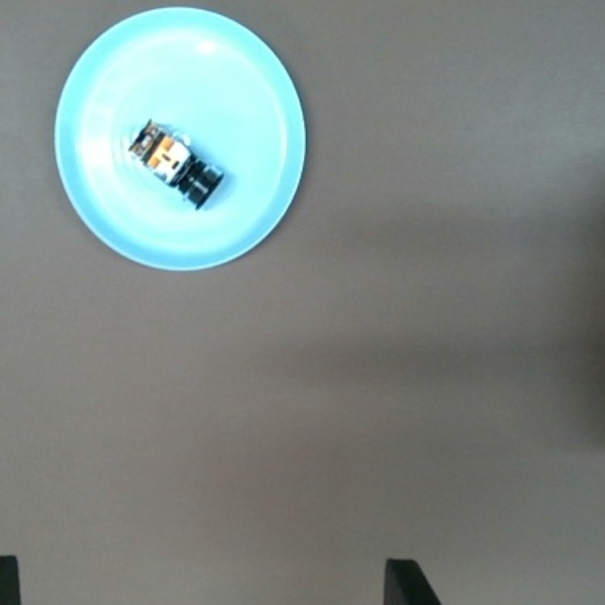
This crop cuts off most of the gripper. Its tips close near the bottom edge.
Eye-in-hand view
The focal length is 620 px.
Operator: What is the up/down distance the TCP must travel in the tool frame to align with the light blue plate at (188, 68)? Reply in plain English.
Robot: 249 millimetres up in the tool frame.
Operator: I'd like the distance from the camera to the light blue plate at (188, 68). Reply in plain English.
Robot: 453 millimetres.
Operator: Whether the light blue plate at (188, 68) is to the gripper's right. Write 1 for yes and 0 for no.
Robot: 0
